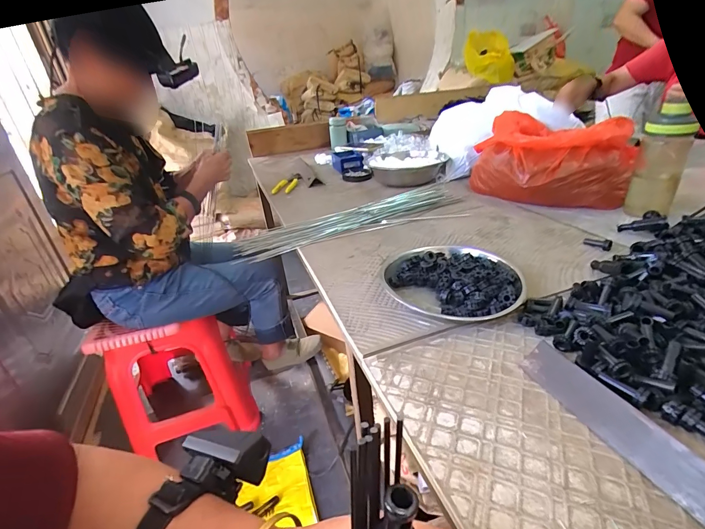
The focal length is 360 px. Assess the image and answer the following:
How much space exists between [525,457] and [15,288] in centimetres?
181.1

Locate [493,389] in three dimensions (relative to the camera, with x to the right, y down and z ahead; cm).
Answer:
(13.6, 12.1, 35.0)

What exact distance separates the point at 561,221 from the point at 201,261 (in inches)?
38.36

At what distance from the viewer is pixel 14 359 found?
4.906ft

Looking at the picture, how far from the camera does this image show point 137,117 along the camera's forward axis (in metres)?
1.12

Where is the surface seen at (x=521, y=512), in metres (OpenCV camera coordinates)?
(0.119, 0.174, 0.254)

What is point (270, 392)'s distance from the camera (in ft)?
4.66

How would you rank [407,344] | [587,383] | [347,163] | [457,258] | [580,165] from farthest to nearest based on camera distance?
[347,163] > [580,165] > [457,258] > [407,344] > [587,383]

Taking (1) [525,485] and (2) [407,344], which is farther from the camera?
(2) [407,344]

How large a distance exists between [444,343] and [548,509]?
0.18 metres

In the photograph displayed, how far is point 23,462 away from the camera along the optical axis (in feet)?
0.75

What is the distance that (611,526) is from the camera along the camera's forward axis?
242 mm

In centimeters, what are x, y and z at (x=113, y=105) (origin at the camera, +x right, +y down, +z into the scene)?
(-72.1, -48.1, 108.9)

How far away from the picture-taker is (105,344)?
3.188 feet

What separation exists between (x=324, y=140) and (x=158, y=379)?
4.097ft

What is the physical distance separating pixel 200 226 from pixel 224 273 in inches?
71.34

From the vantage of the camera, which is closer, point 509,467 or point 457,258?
point 509,467

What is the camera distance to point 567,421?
314mm

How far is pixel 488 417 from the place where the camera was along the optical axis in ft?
1.06

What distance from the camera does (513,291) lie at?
459 millimetres

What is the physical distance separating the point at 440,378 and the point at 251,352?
110.5 centimetres

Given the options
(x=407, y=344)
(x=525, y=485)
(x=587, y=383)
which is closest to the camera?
(x=525, y=485)

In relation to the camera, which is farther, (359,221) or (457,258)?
(359,221)
